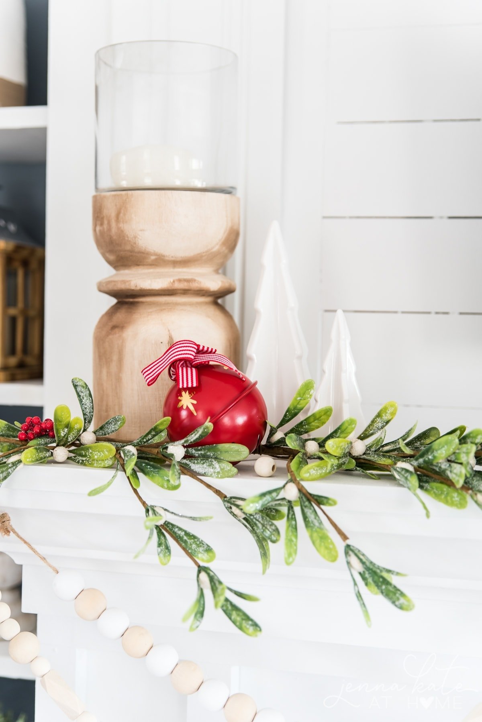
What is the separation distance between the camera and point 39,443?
542 mm

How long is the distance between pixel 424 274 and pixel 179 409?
393 mm

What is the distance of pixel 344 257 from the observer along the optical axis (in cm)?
77

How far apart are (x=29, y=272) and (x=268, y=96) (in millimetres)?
431

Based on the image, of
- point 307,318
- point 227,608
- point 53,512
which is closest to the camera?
point 227,608

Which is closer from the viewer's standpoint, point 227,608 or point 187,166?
point 227,608

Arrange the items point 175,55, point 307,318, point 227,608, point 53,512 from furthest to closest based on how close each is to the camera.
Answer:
point 307,318 > point 175,55 > point 53,512 > point 227,608

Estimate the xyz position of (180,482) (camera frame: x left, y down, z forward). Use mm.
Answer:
(48, 98, 496)

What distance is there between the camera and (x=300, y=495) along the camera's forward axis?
0.47m

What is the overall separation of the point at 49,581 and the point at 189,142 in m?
0.48

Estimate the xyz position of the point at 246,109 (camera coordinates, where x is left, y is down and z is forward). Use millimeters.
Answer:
(-7, -314, 771)

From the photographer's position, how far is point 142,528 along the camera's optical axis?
0.54 m

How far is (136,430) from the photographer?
0.60 meters

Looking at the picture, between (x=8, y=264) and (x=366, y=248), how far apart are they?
50cm

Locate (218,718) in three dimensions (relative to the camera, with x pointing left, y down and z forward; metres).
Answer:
(0.02, 0.37, 0.63)

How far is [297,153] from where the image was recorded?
0.78 meters

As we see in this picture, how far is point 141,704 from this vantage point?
65 cm

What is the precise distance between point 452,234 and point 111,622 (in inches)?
22.6

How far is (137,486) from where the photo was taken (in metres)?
0.50

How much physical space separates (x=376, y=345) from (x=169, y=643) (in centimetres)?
42

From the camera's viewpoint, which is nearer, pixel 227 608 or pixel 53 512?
pixel 227 608

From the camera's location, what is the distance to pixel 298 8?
0.77 m
